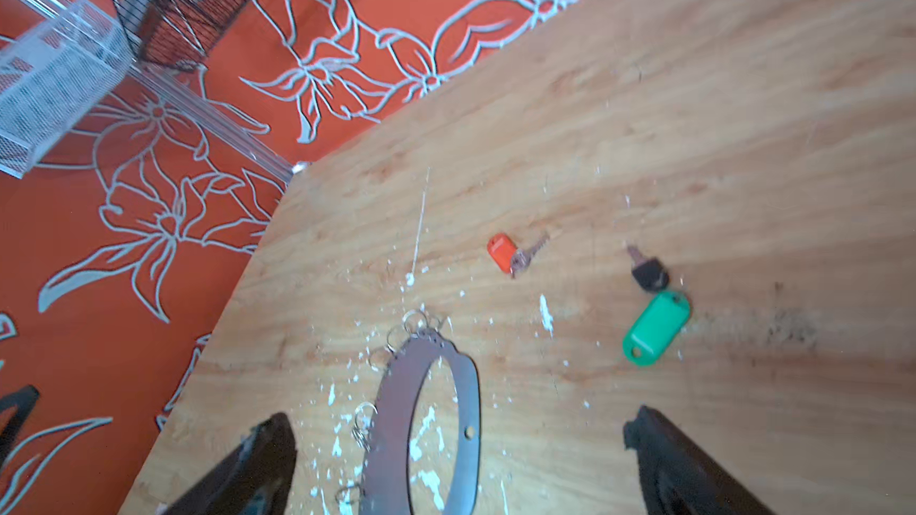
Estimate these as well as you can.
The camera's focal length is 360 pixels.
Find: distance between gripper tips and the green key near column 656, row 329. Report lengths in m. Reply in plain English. From the fingertips, the distance to the green key near column 656, row 329 comes to 0.170 meters.
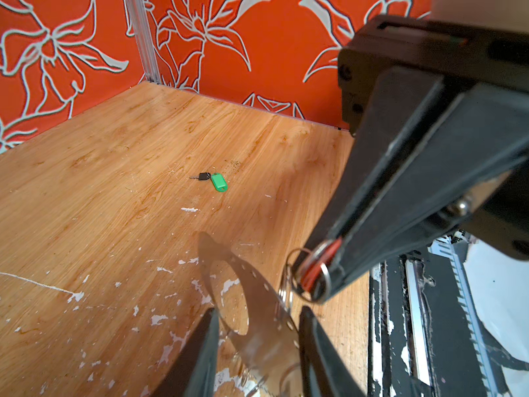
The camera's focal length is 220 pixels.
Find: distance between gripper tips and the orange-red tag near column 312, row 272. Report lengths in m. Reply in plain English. From the fingertips, the distance to the orange-red tag near column 312, row 272 comes to 0.038 meters.
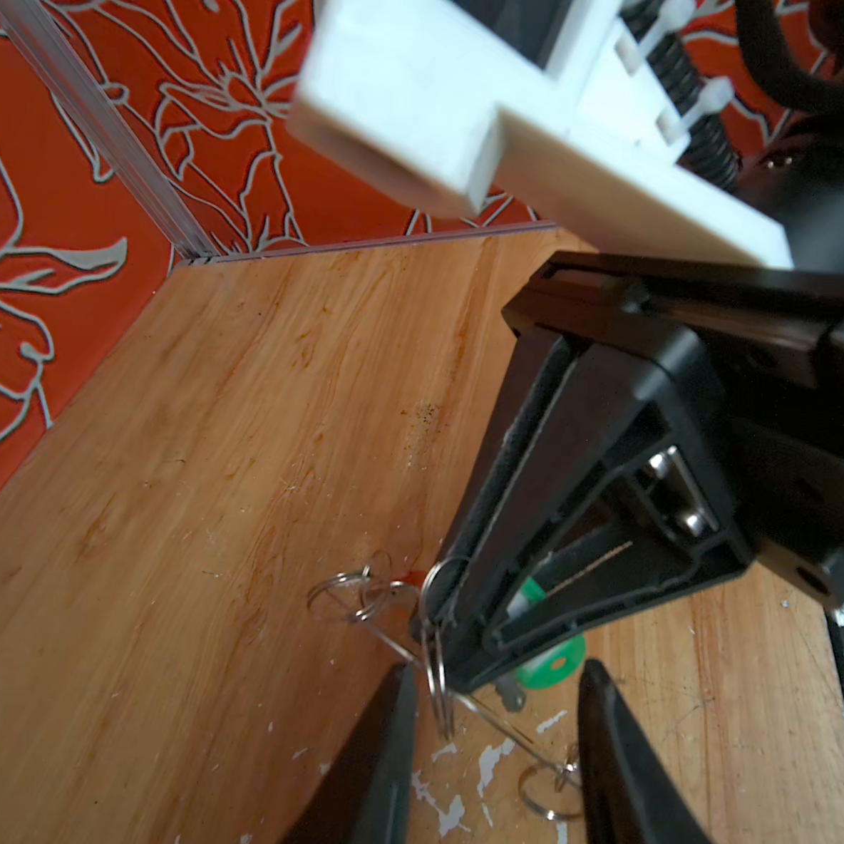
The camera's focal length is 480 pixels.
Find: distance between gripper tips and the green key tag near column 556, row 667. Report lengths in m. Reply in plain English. From the fingertips, the distance to the green key tag near column 556, row 667 comes to 0.051 meters.
